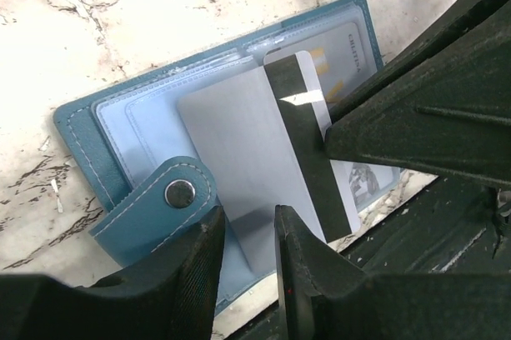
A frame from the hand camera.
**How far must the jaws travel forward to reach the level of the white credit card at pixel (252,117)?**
2.5 centimetres

